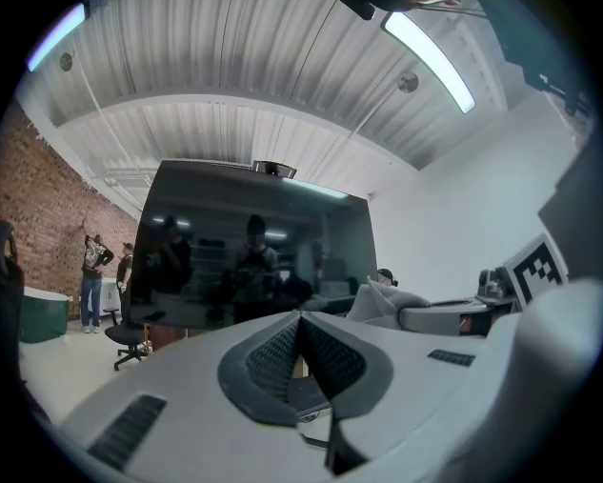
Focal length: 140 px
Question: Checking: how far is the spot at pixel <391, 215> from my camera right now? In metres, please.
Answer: roughly 2.436m

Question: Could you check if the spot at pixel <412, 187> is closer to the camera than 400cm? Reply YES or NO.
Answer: YES

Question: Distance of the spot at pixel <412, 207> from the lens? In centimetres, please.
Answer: roughly 207.9cm

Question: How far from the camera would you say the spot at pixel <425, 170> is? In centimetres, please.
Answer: roughly 186.3cm

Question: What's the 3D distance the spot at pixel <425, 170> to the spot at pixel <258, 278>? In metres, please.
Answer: roughly 3.009m

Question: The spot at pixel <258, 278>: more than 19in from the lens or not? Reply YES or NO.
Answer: YES

